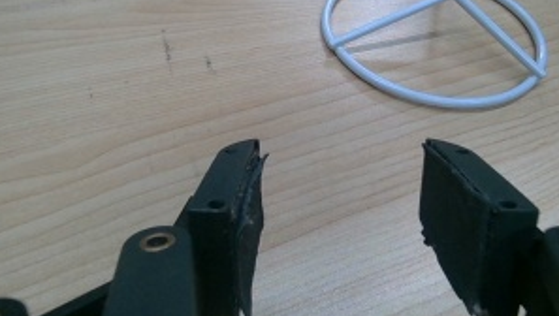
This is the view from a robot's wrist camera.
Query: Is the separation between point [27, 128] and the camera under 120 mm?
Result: No.
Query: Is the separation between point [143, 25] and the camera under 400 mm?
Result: Yes.
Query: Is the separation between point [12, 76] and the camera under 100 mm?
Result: No.
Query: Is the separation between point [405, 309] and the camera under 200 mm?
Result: Yes.
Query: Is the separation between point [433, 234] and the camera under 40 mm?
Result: No.
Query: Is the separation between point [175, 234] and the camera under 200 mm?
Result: Yes.
